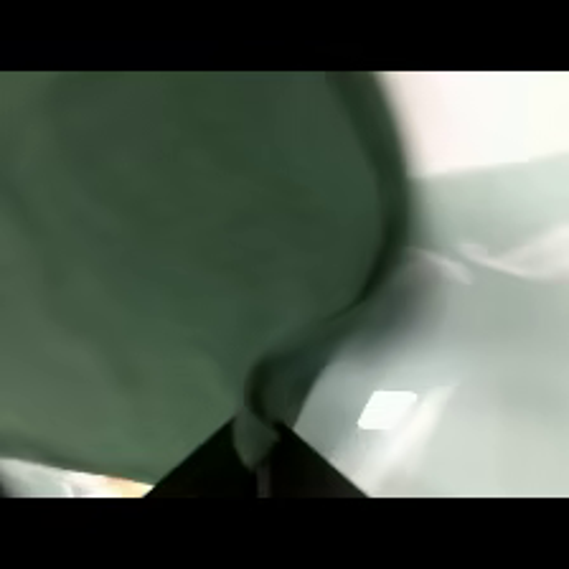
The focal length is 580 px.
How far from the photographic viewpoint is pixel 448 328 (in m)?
0.15

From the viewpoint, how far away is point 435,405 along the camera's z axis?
0.17m

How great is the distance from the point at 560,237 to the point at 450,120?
0.03 meters

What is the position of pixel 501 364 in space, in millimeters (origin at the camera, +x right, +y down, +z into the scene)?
(64, 12, 146)

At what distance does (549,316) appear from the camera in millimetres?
132

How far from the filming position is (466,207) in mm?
131

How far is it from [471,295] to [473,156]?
0.04 m

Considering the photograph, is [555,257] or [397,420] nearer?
[555,257]

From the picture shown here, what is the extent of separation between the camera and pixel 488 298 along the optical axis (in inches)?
5.49

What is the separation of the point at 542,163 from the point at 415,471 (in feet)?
0.34

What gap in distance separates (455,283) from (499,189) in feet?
0.09

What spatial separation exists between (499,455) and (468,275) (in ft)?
0.18

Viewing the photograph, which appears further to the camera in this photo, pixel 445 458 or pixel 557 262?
pixel 445 458

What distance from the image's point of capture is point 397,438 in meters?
0.18

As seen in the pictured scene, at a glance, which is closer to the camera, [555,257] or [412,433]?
[555,257]

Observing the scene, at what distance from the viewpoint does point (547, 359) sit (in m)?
0.14

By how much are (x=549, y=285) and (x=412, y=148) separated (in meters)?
0.04

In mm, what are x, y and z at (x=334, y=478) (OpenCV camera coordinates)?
(21, 39, 138)

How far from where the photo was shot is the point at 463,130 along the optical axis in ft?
0.40

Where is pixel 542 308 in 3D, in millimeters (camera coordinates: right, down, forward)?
(67, -2, 133)

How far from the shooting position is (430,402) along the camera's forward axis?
167 millimetres
